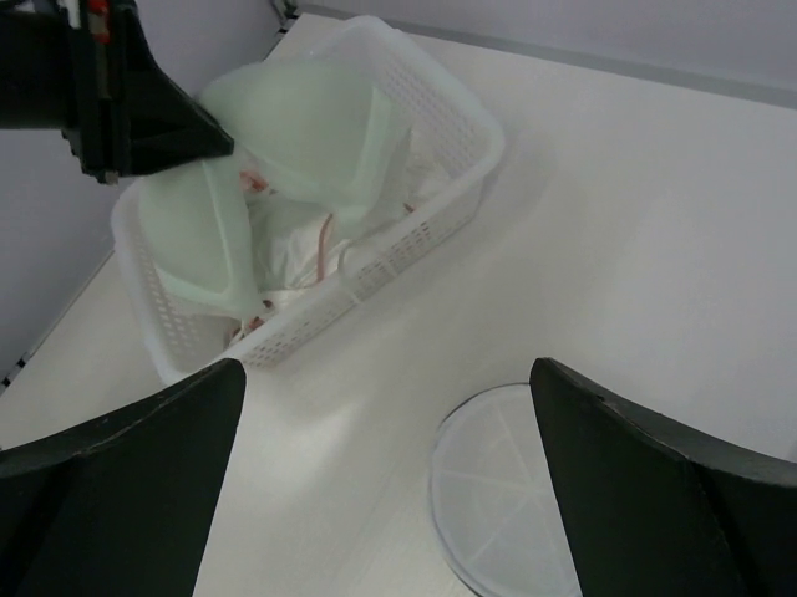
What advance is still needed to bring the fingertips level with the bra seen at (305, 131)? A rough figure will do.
About 206 millimetres
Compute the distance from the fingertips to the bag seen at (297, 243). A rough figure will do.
About 285 millimetres
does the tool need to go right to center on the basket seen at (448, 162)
Yes
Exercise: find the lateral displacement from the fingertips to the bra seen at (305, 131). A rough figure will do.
Left: 55 millimetres
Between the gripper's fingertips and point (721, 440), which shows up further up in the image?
The gripper's fingertips
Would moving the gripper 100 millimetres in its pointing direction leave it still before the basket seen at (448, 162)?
Yes
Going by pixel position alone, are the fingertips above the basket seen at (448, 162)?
No
